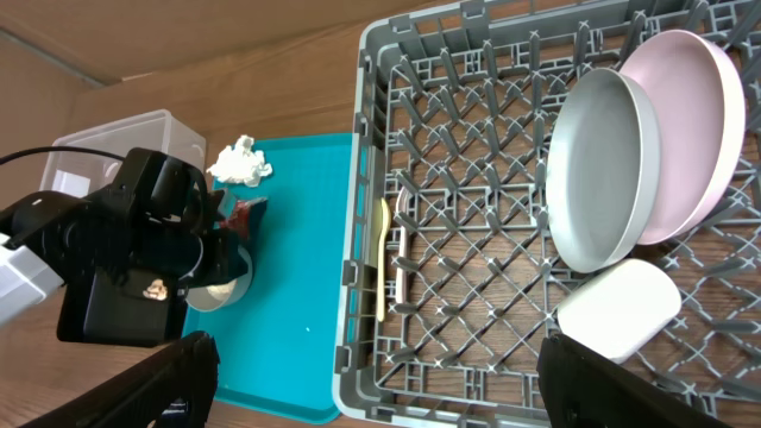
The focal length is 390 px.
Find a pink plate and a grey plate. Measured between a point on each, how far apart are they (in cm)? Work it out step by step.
Pink plate: at (680, 67), depth ≈ 31.9 cm
Grey plate: at (603, 164), depth ≈ 36.2 cm
Difference across the image ≈ 8.6 cm
Depth difference = 36.2 − 31.9 = 4.3 cm
Total distance = √(difference across the image² + depth difference²) = √(8.6² + 4.3²) = 9.6 cm
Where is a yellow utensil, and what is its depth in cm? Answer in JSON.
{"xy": [384, 213], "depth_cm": 50.8}
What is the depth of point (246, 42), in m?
0.749
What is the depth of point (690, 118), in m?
0.308
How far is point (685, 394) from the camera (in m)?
0.369
